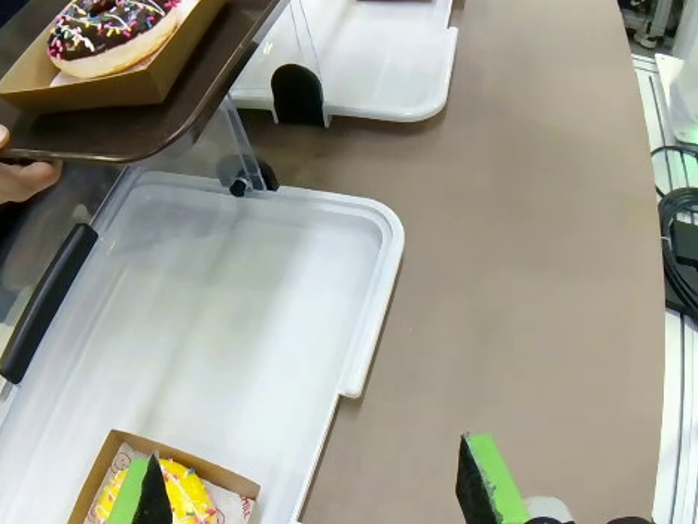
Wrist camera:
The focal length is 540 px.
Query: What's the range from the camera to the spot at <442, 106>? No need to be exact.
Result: 55 cm
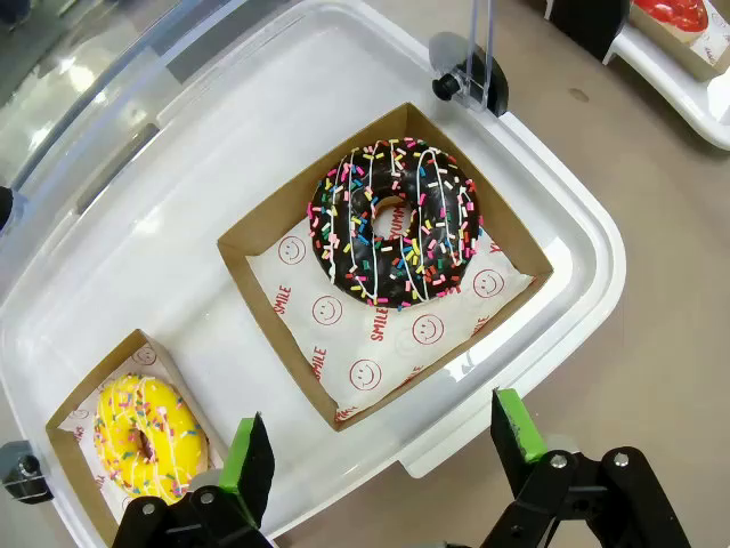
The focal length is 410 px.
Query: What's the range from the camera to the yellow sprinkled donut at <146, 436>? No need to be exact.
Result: 22 cm
